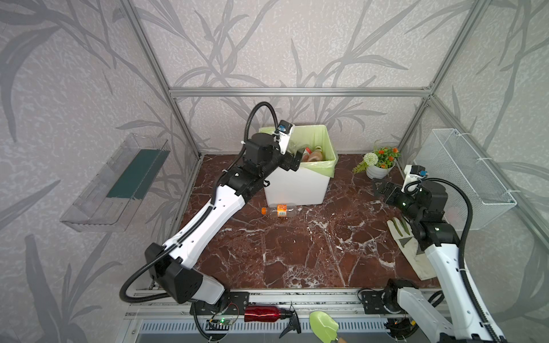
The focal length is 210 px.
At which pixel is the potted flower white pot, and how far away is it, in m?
(372, 162), 1.002 m
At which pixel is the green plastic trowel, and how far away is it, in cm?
(319, 320), 71.5 cm
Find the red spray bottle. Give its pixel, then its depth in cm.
(252, 313), 68.9 cm
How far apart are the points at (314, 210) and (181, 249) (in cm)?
67.4
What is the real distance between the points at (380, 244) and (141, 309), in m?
0.940
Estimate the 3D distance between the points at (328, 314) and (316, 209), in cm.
42.5
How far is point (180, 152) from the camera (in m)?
1.109
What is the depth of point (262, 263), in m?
0.844
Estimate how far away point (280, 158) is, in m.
0.626
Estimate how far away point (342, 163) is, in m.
1.201
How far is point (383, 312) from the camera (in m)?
0.735
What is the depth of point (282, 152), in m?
0.616
